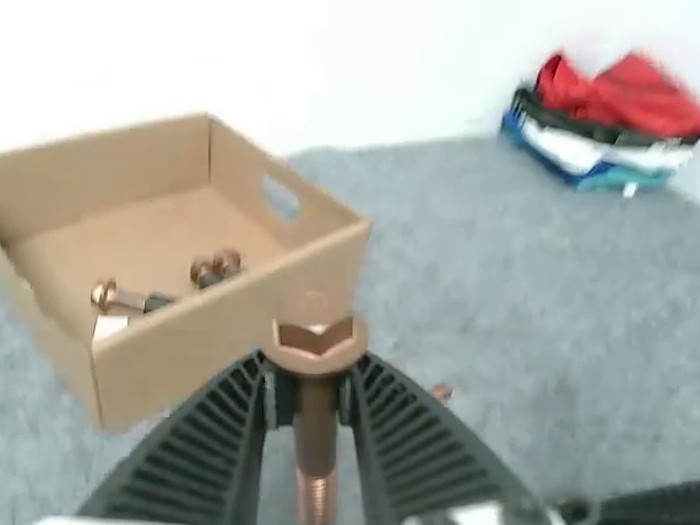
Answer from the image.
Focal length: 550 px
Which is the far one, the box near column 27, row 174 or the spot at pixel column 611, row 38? spot at pixel column 611, row 38
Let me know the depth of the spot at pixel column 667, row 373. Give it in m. 0.410
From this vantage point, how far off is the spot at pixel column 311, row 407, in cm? 12.1
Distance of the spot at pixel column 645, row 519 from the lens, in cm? 17.5
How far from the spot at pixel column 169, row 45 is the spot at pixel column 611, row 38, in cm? 55.3
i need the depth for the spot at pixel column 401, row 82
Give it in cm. 58.5
